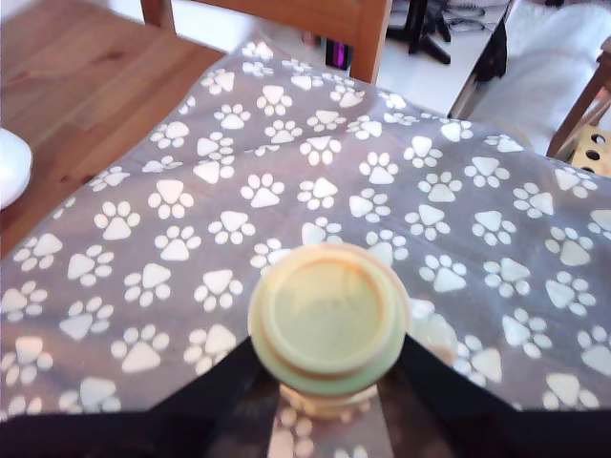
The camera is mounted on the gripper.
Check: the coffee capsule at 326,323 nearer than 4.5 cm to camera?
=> no
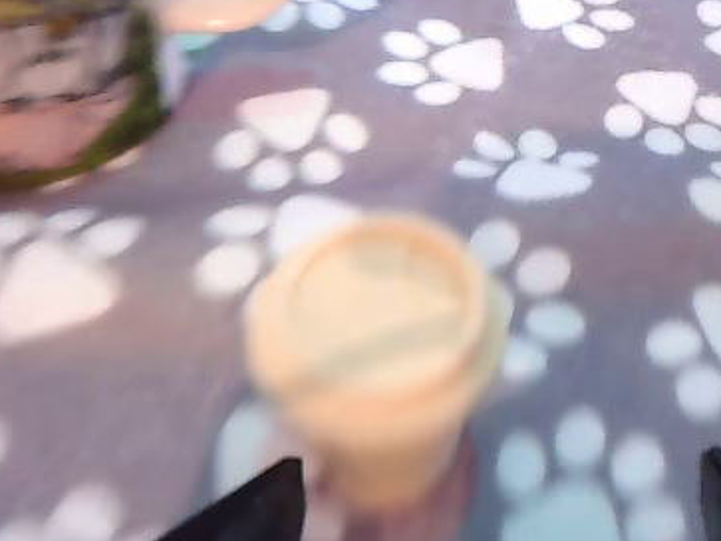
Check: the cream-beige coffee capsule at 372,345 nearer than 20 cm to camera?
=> yes
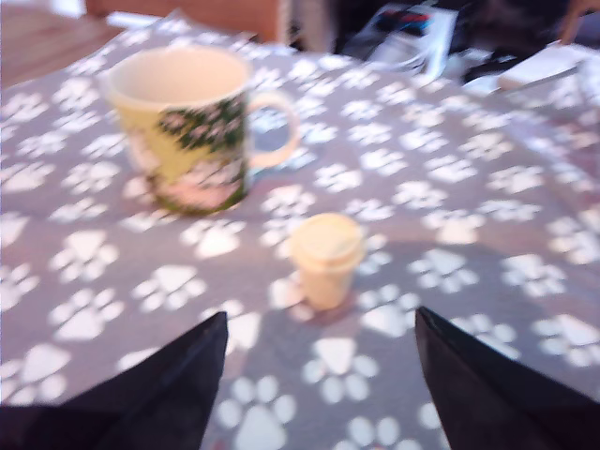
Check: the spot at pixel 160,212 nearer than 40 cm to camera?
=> yes
